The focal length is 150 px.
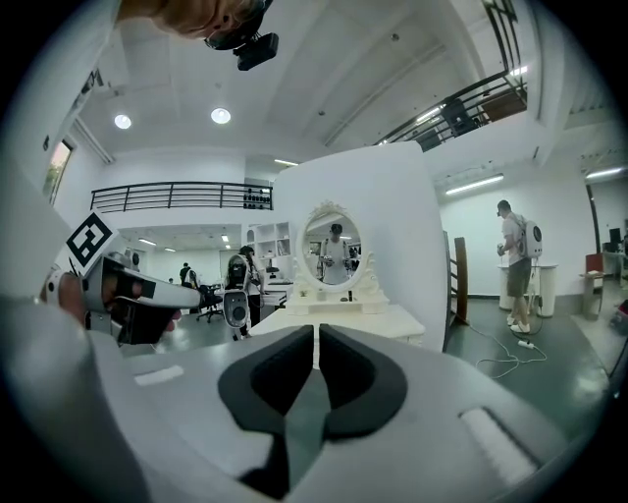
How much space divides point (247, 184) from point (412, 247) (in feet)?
15.565

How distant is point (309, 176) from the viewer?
2.224 meters

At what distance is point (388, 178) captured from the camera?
3.771 ft

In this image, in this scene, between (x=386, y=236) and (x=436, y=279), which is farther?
(x=386, y=236)

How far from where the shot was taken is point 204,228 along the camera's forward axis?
12.296 feet

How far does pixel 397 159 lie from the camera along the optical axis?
3.468ft

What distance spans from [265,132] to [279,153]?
3.001ft

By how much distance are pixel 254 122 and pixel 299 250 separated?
4912mm

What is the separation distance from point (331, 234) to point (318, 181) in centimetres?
118.1

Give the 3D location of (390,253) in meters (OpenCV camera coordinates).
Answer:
(0.645, 0.027, 1.170)

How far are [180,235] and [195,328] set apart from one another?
3.263m

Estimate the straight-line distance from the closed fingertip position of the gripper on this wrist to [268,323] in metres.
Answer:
0.971

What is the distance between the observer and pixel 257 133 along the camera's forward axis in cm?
397.1

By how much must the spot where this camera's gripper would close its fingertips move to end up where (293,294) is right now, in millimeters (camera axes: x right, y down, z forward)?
(-151, 294, 1043)

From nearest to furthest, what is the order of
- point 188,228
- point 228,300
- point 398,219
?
1. point 398,219
2. point 228,300
3. point 188,228

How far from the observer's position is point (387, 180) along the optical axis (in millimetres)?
1157

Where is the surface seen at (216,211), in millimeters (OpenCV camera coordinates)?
(-2776, -1114, 3716)

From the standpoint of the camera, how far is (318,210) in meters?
1.126

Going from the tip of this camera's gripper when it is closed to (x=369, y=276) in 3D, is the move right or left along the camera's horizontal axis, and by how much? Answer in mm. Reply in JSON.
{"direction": "right", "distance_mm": 415}

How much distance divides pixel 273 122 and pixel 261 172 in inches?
67.73

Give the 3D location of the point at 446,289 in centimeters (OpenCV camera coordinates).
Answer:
(94.0, 27.2, 82.0)

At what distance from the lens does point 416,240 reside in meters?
0.996

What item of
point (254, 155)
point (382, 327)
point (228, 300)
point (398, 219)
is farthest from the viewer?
point (254, 155)

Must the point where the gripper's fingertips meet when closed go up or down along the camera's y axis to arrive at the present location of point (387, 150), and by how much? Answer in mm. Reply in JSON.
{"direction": "up", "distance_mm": 969}

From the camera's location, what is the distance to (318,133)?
452.7 centimetres

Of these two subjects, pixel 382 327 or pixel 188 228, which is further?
pixel 188 228

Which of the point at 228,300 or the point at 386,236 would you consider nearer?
the point at 386,236
